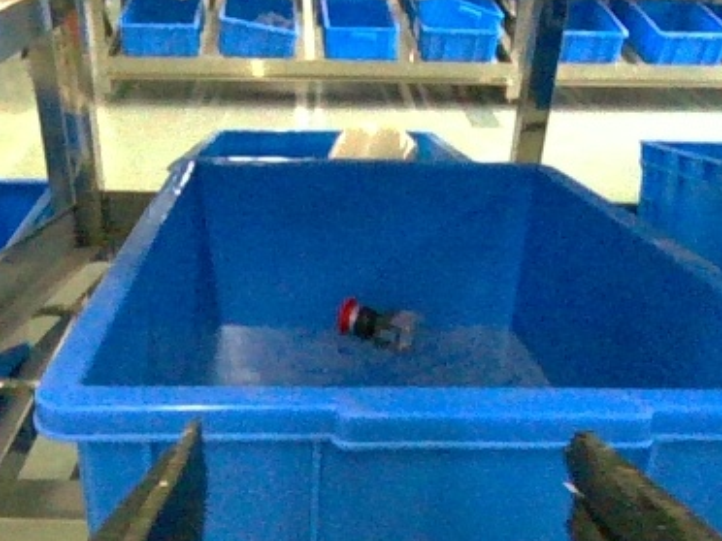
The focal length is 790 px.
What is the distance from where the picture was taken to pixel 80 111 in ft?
3.573

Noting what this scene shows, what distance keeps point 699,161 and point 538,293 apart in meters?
0.425

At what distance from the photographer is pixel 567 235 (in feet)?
2.201

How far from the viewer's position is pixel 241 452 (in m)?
0.301

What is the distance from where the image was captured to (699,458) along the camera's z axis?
0.322 m

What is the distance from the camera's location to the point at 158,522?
0.261 feet

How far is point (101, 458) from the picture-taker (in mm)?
300

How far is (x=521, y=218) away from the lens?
30.46 inches

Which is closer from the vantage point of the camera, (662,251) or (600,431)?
(600,431)

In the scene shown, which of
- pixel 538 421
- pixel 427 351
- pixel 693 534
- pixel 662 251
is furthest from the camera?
pixel 427 351

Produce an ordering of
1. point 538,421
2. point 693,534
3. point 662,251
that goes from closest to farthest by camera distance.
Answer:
point 693,534 < point 538,421 < point 662,251

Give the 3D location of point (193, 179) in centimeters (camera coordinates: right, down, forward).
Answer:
(-15.0, -8.1, 69.6)

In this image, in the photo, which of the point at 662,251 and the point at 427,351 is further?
the point at 427,351

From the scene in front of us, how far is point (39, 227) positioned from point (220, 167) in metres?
0.381

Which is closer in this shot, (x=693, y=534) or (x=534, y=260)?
(x=693, y=534)

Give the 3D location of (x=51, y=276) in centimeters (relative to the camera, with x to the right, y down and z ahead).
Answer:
(-40.1, 0.7, 99.4)

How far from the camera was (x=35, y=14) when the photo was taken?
39.68 inches

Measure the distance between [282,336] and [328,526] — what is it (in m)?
0.452

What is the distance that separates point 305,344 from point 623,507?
0.671m

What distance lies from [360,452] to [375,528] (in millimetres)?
39

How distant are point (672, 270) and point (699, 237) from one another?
566 millimetres

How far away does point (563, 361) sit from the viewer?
668mm

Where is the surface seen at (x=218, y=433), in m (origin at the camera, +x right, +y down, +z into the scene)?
(-0.054, 0.061, 0.289)
